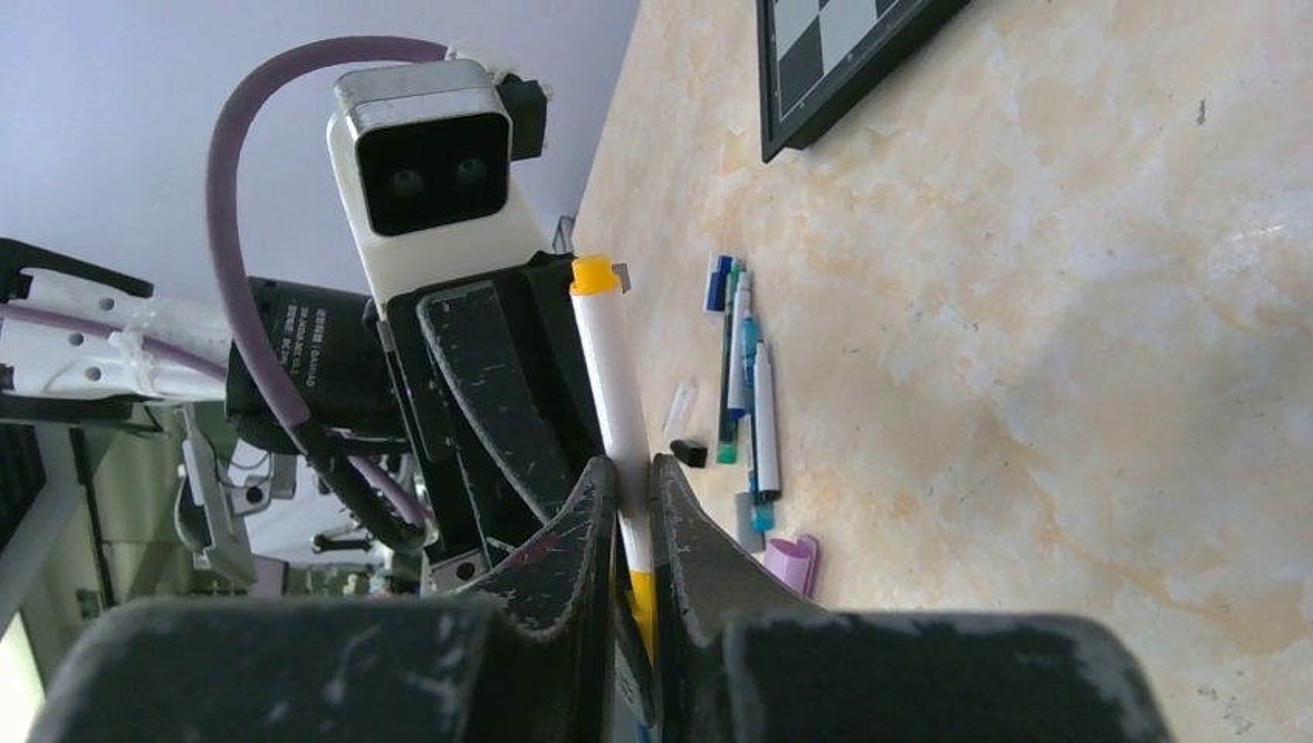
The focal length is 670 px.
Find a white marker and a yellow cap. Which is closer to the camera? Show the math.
White marker: pixel (764, 386), depth ≈ 34.7 cm
Yellow cap: pixel (595, 277), depth ≈ 12.5 cm
Depths: 12.5 < 34.7
Closer: yellow cap
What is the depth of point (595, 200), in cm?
71.5
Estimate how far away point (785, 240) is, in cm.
35.5
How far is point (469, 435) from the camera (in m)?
0.19
